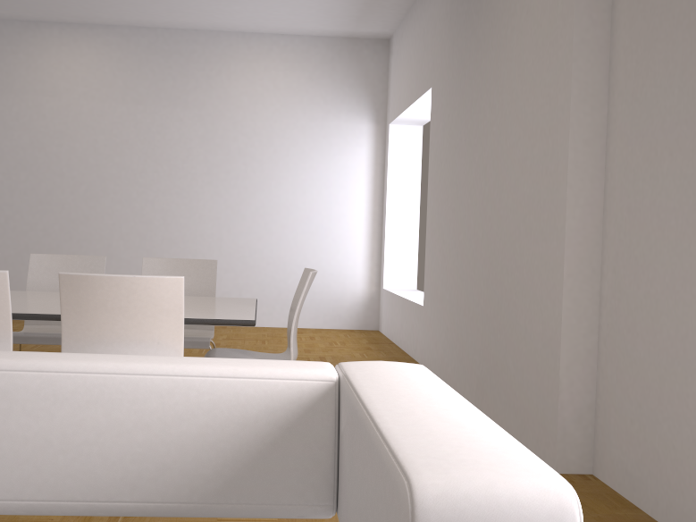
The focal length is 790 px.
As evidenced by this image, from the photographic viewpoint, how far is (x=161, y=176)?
30.4ft

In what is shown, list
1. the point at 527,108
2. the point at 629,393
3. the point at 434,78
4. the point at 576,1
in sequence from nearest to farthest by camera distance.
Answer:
1. the point at 629,393
2. the point at 576,1
3. the point at 527,108
4. the point at 434,78

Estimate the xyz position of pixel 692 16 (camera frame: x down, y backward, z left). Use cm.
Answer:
(-95, -311, -133)

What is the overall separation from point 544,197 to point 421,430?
3303 millimetres

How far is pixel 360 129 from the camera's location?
9.51m

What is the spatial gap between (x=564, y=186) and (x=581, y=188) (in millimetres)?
79

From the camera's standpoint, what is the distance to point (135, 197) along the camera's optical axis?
9238 mm

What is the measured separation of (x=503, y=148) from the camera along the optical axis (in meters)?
4.86

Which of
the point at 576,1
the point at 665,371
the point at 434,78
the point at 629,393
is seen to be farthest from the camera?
the point at 434,78

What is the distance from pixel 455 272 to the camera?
596 cm

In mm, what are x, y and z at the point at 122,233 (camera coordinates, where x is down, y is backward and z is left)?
(-322, -9237, 2657)

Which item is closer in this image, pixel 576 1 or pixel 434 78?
pixel 576 1

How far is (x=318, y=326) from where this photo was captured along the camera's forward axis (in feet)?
31.2

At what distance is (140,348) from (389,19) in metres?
6.44

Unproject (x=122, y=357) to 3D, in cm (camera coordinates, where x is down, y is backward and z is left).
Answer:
(18, -147, 42)

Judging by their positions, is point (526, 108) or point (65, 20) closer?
point (526, 108)

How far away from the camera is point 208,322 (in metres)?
3.44

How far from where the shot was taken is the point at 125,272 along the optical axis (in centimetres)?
926

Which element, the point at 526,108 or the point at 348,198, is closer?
the point at 526,108

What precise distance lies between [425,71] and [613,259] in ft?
13.1

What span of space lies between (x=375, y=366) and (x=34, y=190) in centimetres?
854

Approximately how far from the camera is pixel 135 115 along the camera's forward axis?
30.2ft

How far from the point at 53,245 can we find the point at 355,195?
362cm
